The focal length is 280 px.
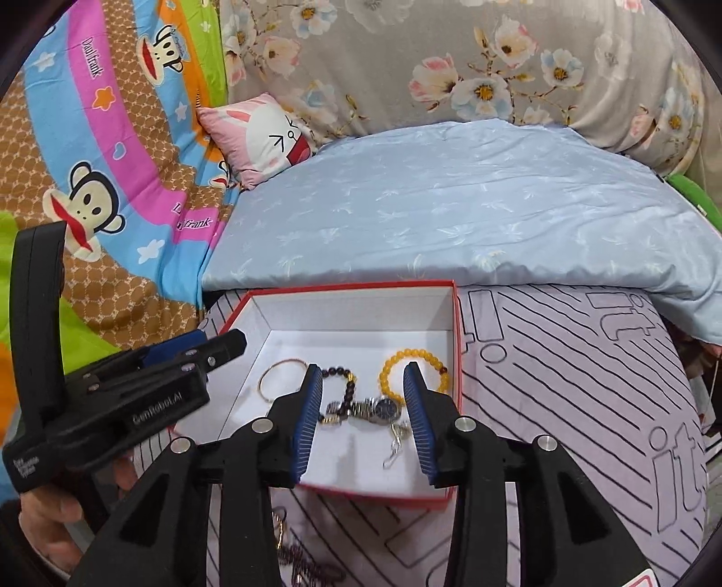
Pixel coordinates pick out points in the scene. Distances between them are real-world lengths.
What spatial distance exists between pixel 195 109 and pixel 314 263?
753 millimetres

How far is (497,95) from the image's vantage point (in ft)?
2.240

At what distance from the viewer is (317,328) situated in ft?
1.060

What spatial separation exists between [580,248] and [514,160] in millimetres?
403

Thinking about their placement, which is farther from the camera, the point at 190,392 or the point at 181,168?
the point at 181,168

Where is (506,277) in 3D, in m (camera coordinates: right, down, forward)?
(0.166, -0.031, 0.293)

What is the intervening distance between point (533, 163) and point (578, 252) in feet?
1.288

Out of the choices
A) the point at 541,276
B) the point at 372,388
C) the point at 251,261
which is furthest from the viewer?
the point at 251,261

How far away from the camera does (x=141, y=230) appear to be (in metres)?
0.434

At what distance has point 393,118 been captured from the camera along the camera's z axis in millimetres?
858

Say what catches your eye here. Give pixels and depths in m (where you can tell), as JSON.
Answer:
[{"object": "dark bead bracelet", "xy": [342, 371]}, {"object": "yellow bead bracelet", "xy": [385, 374]}, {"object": "lilac striped sheet", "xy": [563, 384], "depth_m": 0.198}, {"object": "silver chain", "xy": [396, 440]}, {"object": "wristwatch", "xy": [383, 409], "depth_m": 0.219}, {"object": "thin gold bangle", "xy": [275, 373]}]

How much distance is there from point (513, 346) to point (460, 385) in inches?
4.56

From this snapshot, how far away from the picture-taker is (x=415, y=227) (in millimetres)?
383

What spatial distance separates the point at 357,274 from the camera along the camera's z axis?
34.1cm

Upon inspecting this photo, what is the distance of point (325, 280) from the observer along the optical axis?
35.5 cm

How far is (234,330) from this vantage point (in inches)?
6.69

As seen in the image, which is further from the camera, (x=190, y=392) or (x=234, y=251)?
(x=234, y=251)

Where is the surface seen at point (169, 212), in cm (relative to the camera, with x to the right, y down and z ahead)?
(-42.5, -20.2, 48.6)
